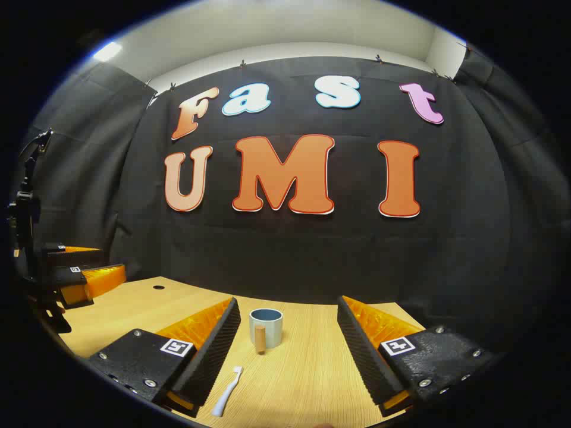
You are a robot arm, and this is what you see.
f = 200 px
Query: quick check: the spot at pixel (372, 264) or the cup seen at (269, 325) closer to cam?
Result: the cup seen at (269, 325)
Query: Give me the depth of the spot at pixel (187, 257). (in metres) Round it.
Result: 0.81 metres
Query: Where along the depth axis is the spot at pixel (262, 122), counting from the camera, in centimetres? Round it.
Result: 76 centimetres
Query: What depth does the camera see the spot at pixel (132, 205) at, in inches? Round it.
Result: 32 inches
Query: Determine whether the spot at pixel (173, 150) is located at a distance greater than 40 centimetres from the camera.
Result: yes
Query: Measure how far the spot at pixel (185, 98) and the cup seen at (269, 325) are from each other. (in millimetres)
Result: 1371 millimetres
